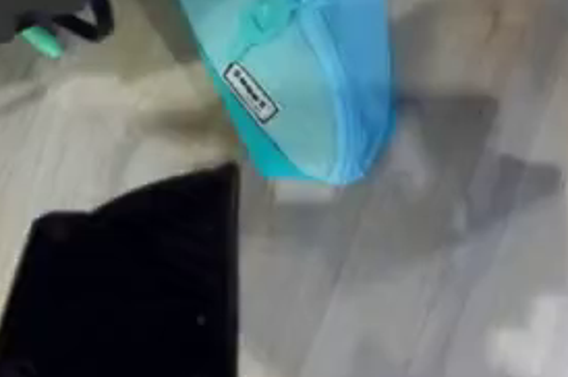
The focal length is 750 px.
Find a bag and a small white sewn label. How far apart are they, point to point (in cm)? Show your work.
Bag: at (291, 27), depth: about 31.6 cm
Small white sewn label: at (249, 94), depth: about 35.6 cm
Difference in the image plane: about 3.1 cm
Depth difference = 35.6 - 31.6 = 4.0 cm
Total distance = sqrt(difference in the image plane^2 + depth difference^2) = sqrt(3.1^2 + 4.0^2) = 5.1 cm
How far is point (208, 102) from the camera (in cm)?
40.5
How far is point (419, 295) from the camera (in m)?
0.386
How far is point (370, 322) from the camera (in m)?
0.387
